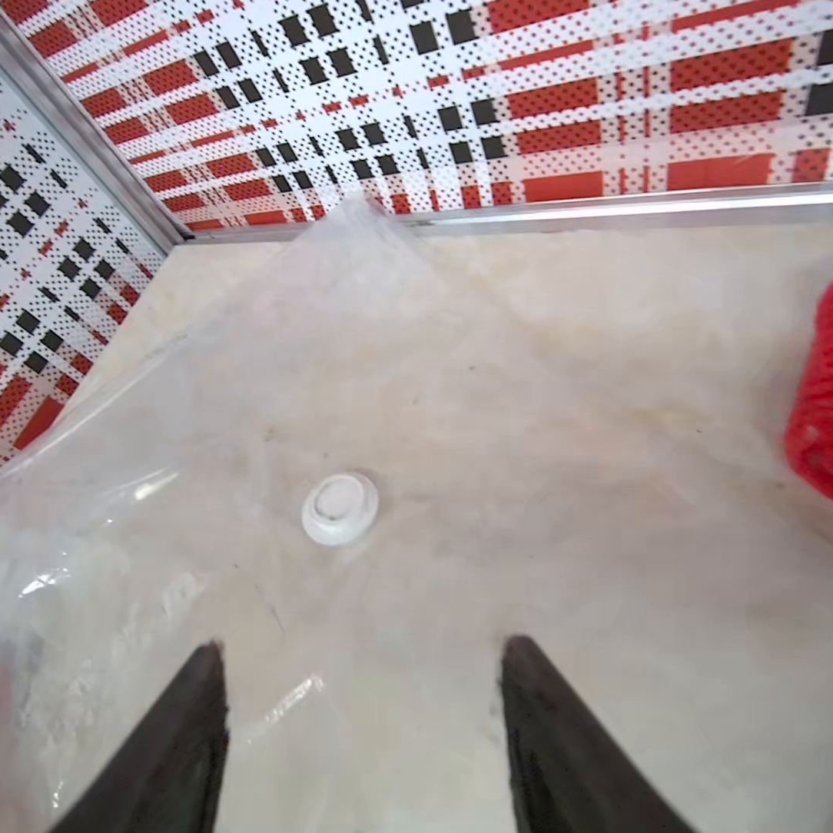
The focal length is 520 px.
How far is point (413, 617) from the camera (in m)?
0.31
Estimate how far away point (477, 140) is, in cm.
46.3
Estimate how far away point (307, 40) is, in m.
0.45
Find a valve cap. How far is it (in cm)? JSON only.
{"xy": [339, 508], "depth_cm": 36.8}
